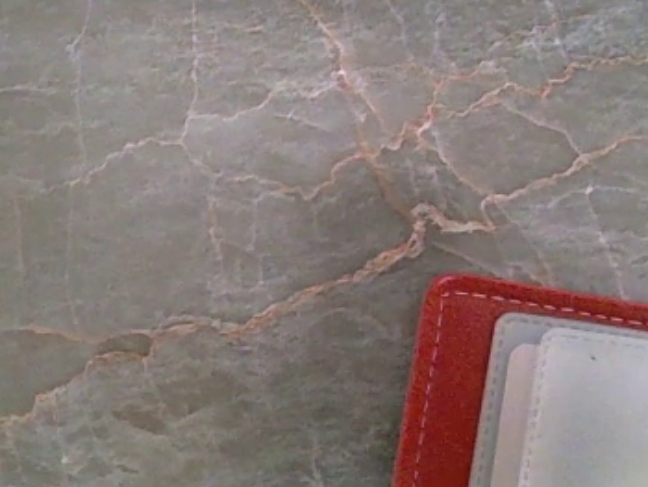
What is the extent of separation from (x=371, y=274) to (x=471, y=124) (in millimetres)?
32

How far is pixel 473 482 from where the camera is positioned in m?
0.130

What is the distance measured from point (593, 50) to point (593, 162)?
2.0cm

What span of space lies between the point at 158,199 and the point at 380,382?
0.052 meters

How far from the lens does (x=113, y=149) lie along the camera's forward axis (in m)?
0.134

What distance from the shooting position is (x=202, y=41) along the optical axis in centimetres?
13.2

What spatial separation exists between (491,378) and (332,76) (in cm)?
6.1

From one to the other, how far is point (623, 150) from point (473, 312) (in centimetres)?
3.9

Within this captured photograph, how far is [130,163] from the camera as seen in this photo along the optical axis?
134 mm

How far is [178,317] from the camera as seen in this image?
0.134 meters

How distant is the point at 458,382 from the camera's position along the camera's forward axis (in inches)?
5.12

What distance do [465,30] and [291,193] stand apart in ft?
0.140

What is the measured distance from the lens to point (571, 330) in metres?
0.129

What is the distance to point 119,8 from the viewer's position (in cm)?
13.3

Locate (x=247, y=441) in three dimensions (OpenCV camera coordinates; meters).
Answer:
(-0.014, 0.036, 0.133)

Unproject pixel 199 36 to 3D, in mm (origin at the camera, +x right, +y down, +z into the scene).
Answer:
(-23, -38, 133)

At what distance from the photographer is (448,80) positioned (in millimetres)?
130

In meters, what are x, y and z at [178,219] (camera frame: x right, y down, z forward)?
(-0.027, -0.004, 0.133)
